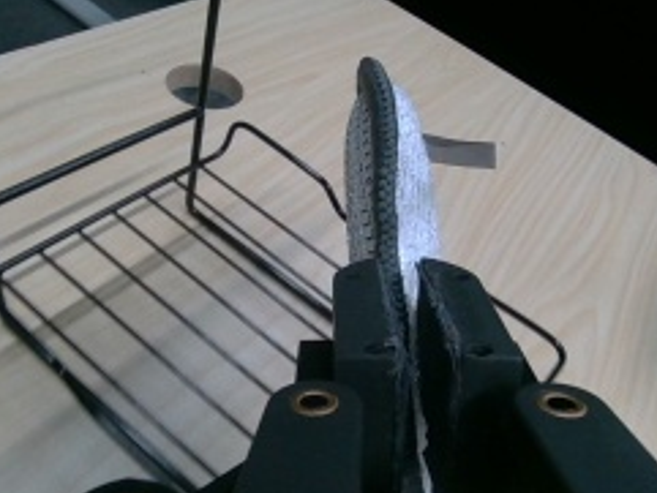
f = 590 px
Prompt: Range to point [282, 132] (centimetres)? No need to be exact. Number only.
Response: 39

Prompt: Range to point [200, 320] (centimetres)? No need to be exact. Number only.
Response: 27

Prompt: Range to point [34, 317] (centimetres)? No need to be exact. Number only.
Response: 25

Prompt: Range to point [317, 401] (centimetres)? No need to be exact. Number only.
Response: 7

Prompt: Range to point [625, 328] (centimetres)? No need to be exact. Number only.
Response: 35

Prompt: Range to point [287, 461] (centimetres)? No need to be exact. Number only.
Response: 6

